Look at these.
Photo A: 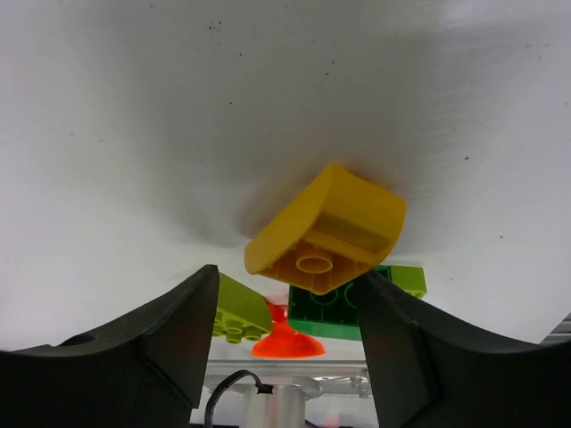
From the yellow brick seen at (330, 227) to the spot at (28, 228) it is 5.6 in.
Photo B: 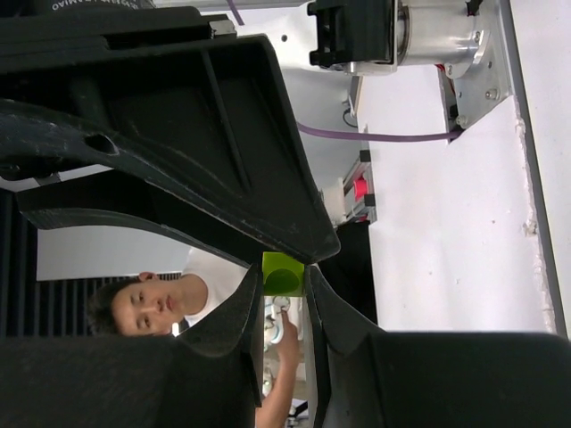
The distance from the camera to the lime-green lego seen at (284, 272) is 5.1 in.
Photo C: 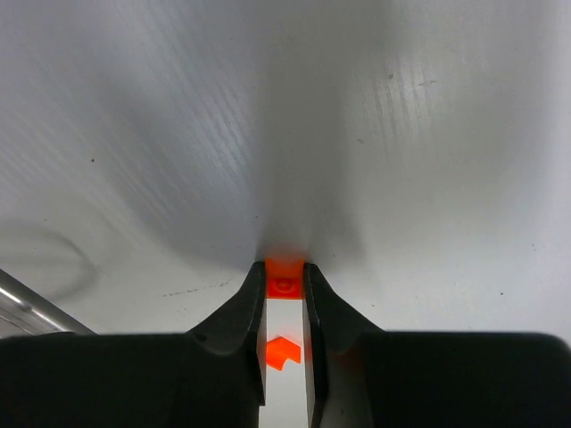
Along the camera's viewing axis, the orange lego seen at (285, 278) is 5.8 in out.
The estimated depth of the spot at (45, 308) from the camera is 7.0 in.
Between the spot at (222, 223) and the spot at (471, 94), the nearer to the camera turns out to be the spot at (471, 94).
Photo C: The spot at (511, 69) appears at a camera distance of 3.6 in.
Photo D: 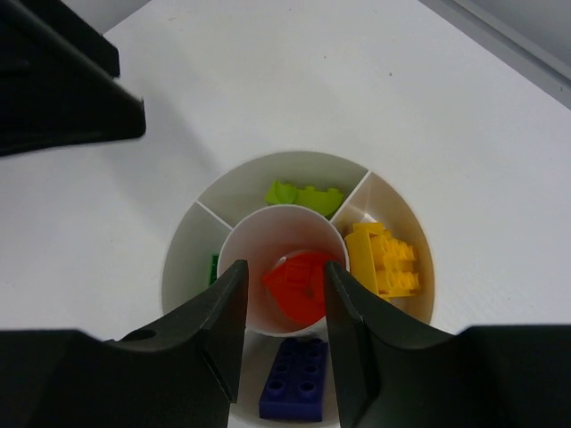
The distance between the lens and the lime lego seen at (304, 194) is 9.3 in.
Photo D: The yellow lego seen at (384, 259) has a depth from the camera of 6.5 in.
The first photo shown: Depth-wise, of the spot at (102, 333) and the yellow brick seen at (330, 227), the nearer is the spot at (102, 333).
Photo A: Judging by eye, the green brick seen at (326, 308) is 6.1 in from the camera.
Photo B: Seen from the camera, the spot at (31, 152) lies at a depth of 4.2 in.
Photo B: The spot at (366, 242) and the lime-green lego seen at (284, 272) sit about 35.2 in from each other.
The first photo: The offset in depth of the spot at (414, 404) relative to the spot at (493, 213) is -2.2 in.
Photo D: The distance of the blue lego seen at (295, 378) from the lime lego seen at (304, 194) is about 4.4 in.
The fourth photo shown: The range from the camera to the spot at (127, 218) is 12.6 in.
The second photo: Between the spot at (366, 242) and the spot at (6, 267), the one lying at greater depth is the spot at (6, 267).
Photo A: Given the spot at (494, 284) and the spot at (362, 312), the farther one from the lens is the spot at (494, 284).
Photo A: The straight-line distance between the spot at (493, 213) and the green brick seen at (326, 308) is 3.0 in.
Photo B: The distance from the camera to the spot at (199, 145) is 4.6 in.
